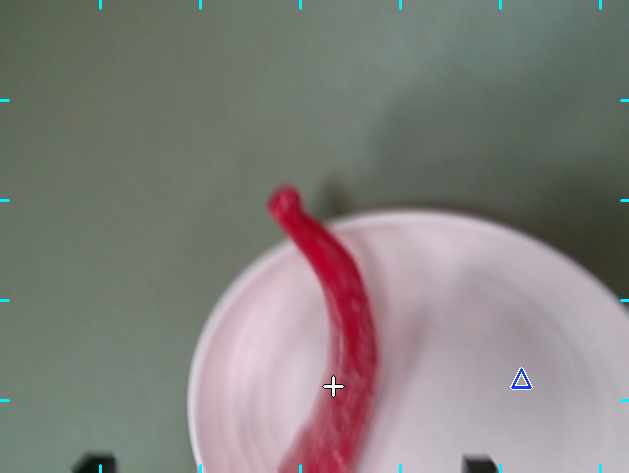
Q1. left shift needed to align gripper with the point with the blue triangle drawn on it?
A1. no

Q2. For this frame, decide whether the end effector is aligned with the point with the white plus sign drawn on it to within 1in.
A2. yes

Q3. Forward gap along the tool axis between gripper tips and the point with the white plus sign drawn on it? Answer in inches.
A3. 2.7in

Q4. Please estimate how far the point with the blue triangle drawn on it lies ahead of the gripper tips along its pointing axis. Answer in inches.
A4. 3.1in

